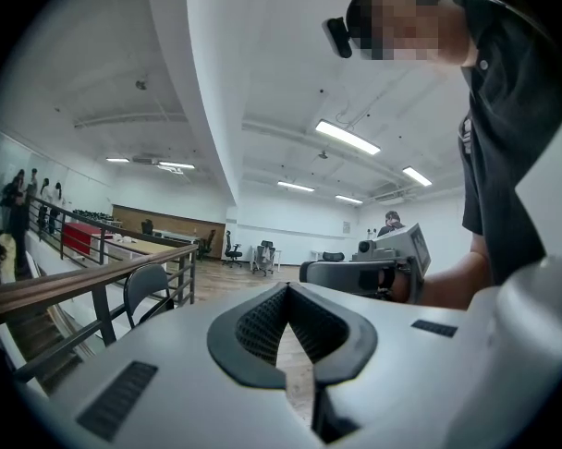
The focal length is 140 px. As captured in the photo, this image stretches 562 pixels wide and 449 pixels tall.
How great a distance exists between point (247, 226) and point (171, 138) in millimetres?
3817

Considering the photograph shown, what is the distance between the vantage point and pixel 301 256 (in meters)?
5.807

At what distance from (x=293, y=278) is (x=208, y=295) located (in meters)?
2.527

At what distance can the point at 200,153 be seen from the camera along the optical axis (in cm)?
357.7

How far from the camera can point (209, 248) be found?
4.623m

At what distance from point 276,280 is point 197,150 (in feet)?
14.406

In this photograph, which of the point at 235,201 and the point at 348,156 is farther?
the point at 235,201

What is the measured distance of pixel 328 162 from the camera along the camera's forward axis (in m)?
3.708

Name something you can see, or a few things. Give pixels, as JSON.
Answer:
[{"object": "chair", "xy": [146, 291]}]

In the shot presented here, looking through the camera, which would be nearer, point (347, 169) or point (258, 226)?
point (347, 169)

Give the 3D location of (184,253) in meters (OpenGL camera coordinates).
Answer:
(-0.937, -0.292, -1.200)

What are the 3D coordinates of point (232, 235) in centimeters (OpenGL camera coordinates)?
(-179.5, -40.2, -501.8)

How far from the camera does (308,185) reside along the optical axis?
16.670ft

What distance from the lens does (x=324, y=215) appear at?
19.977 feet

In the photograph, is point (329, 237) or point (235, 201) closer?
point (235, 201)

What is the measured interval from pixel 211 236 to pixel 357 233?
21.365 ft

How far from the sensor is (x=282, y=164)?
418.9 cm

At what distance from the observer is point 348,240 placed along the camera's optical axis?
6387 mm
